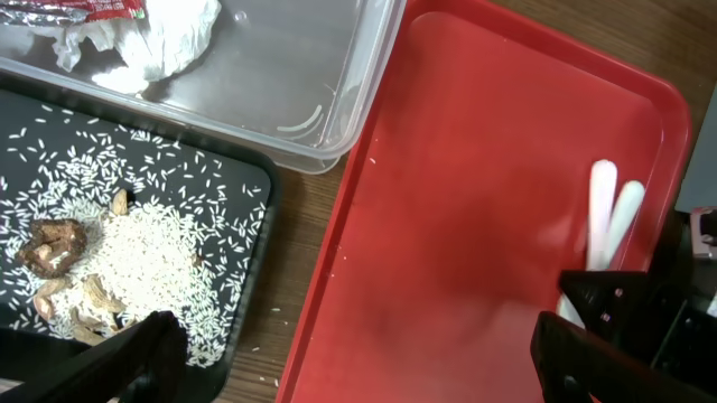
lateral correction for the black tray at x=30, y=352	Left.
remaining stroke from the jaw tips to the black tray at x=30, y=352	11.1 cm.
